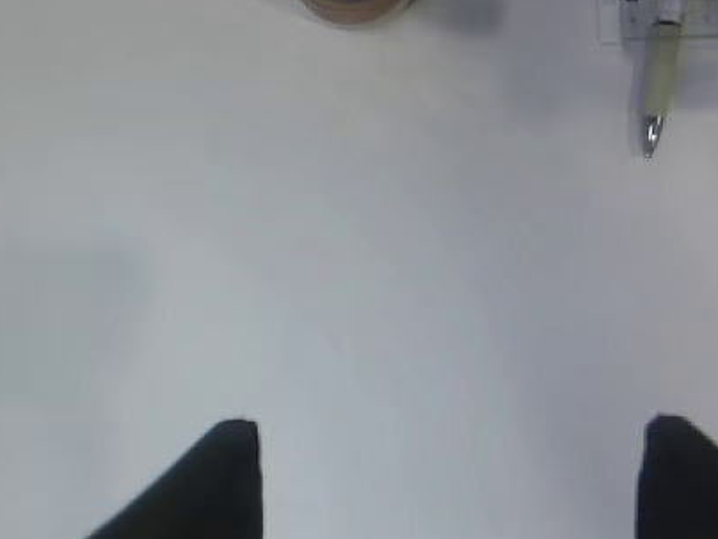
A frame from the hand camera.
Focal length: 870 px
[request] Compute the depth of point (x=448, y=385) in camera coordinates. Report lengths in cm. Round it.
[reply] Its depth is about 35 centimeters.
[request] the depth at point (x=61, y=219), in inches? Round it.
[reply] I'd say 14 inches.
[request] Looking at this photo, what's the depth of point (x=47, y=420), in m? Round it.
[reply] 0.36 meters from the camera.
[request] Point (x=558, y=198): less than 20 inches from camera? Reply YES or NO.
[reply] YES
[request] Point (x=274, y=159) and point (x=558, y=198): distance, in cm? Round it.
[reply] Approximately 12 centimeters.
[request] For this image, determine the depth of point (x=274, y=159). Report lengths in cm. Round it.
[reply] Around 36 centimeters.
